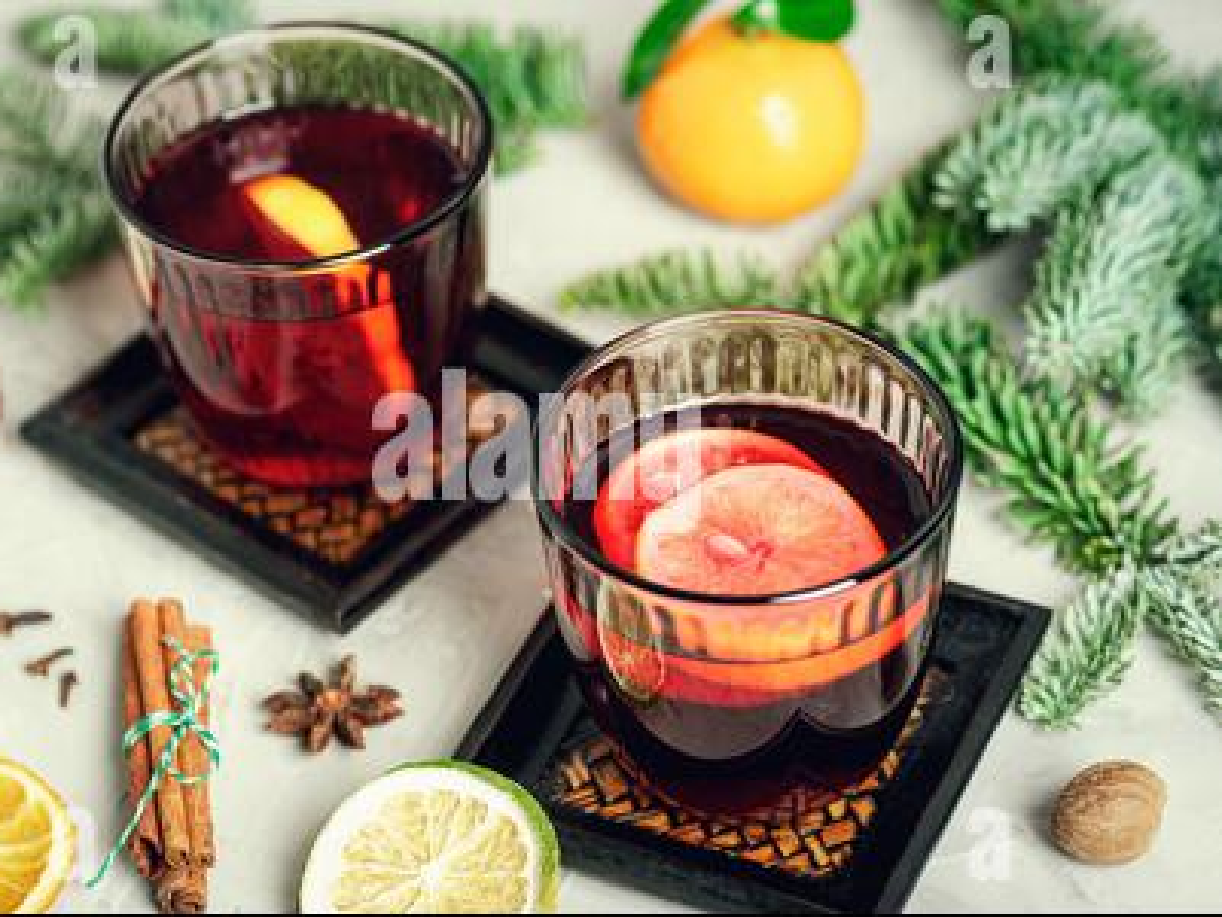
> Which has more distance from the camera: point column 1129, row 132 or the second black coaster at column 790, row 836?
Point column 1129, row 132
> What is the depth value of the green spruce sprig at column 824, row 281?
731 mm
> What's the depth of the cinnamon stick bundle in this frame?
637 mm
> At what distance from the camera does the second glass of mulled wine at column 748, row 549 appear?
602 mm
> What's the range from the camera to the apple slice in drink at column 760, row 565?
599 mm
